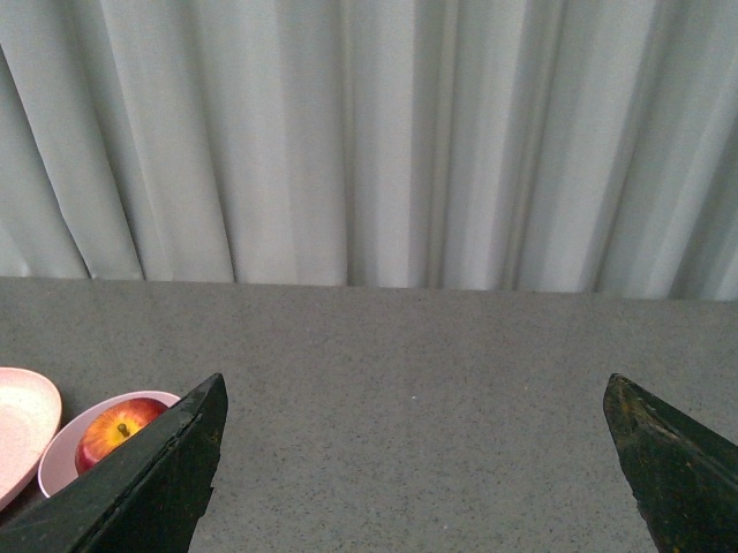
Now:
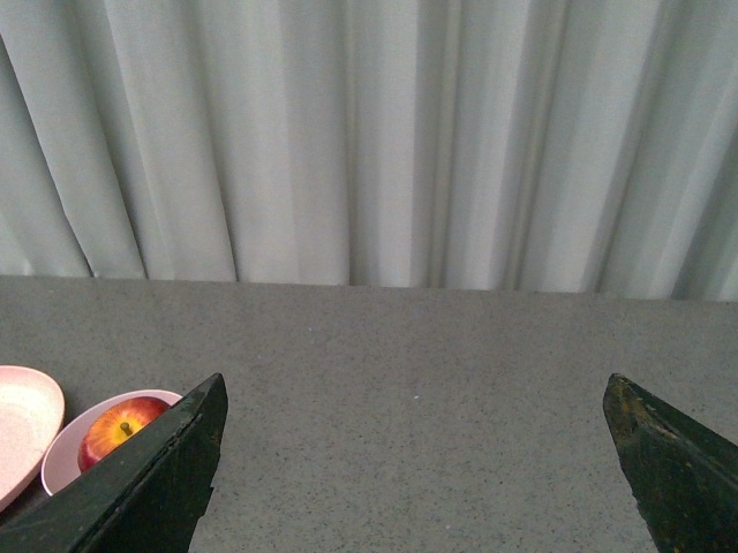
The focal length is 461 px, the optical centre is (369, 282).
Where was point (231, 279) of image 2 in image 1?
[229, 280]
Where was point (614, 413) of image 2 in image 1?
on the gripper
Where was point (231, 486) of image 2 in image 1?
[228, 487]
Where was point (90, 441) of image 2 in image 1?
[87, 443]
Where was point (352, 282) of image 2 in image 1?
[350, 283]
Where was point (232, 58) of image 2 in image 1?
[229, 59]
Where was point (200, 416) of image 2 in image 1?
on the gripper
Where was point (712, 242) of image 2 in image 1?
[708, 242]
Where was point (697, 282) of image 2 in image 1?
[694, 282]
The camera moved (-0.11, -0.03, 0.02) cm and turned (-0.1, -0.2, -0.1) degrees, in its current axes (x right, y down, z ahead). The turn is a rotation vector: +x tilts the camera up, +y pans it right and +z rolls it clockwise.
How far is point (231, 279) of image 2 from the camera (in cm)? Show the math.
In image 1: (229, 280)
Lens distortion: small
With the camera's turn undone = (229, 280) rotated by (0.1, 0.2, 0.1) degrees = (231, 279)
Shift in x = 231 - 231 = 0 px, too small to triangulate
Estimated depth: about 71.9 cm
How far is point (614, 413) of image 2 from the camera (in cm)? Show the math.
In image 1: it moves with the camera, so can't triangulate
Estimated depth: about 9.6 cm
